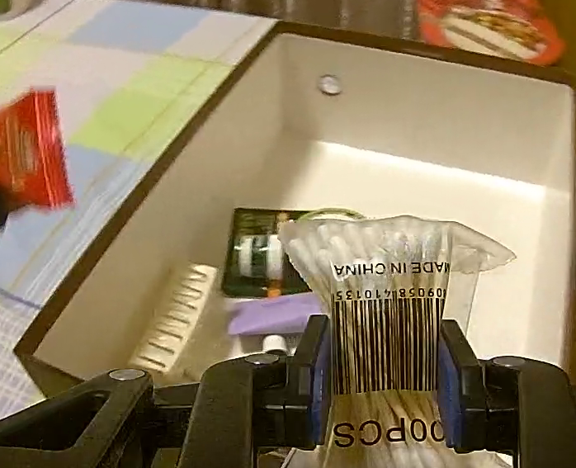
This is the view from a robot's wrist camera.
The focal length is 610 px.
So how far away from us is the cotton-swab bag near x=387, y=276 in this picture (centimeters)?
about 13.4 centimeters
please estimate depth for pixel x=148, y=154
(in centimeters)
about 55.4 centimeters
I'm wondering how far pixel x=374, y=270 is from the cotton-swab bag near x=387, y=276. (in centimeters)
about 0.3 centimeters
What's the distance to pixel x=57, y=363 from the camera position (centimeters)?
about 29.4 centimeters
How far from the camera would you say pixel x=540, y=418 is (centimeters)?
about 7.5 centimeters
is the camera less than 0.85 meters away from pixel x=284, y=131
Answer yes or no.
yes
